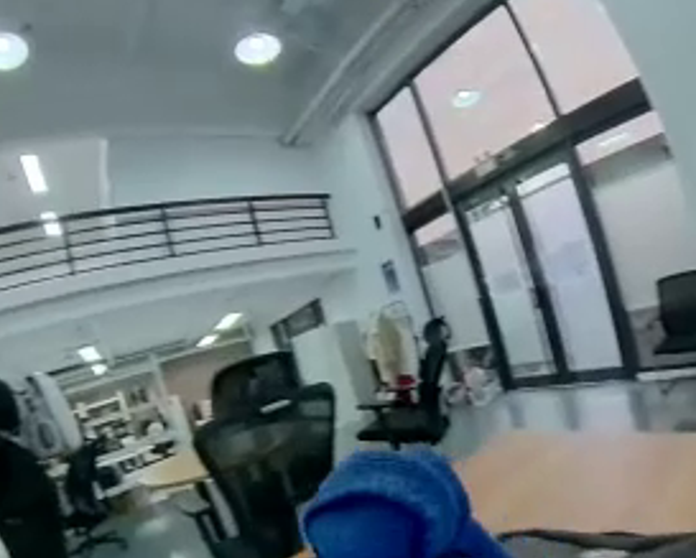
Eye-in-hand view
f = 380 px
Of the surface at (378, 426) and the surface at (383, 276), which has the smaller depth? the surface at (378, 426)
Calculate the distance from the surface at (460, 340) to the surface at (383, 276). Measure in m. 1.52 m
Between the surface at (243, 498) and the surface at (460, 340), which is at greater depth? the surface at (460, 340)
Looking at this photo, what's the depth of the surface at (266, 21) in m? 5.38 m
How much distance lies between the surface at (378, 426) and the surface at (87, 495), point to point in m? 2.61 m
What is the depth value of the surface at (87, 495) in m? 2.65 m
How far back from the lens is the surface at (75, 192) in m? 5.05 m
